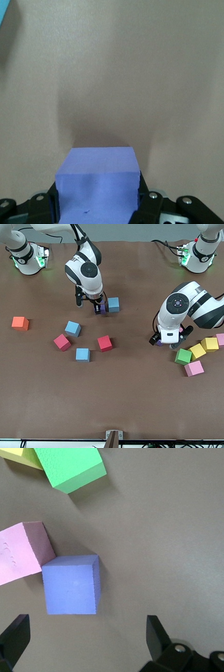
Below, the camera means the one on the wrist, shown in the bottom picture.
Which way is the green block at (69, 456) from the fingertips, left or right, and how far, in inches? For the green block at (69, 456): 0.9 inches left.
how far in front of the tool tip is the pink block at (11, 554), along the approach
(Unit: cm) About 7.2 centimeters, forward only.
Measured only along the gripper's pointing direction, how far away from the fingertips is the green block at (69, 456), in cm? Close to 5.6 centimeters.
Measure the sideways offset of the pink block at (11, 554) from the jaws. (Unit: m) About 0.093 meters left.
